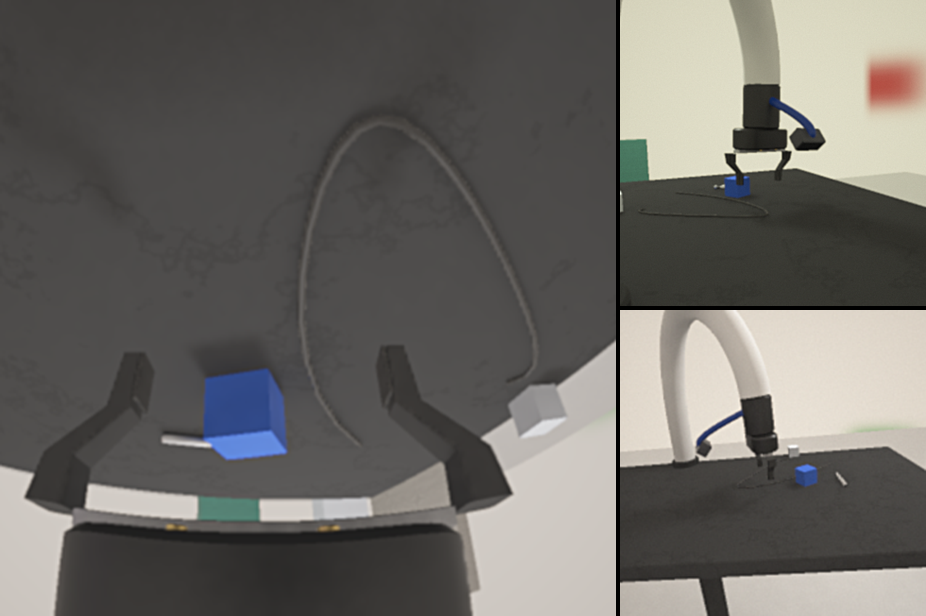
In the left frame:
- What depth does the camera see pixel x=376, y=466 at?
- About 39.8 cm
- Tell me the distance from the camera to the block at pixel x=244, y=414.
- About 20.6 cm
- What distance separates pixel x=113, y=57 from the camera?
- About 8.8 cm
